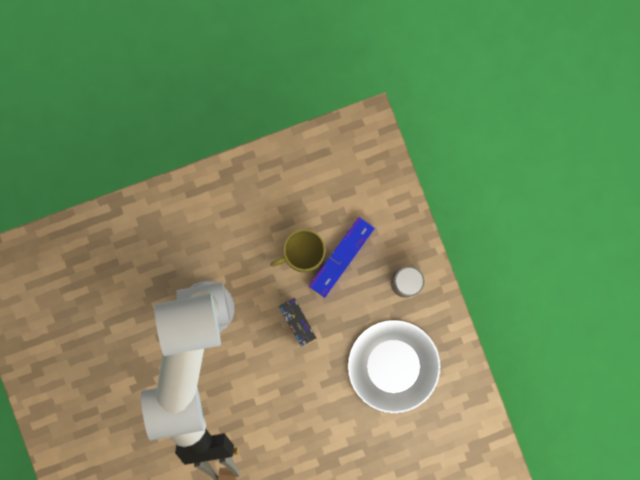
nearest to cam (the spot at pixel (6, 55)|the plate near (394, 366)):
plate near (394, 366)
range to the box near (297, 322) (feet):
9.7
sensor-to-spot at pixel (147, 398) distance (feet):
8.3
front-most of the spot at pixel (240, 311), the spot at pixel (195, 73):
spot at pixel (240, 311)
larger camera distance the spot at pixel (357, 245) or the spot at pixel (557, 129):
spot at pixel (557, 129)
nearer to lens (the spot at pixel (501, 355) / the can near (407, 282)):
can near (407, 282)
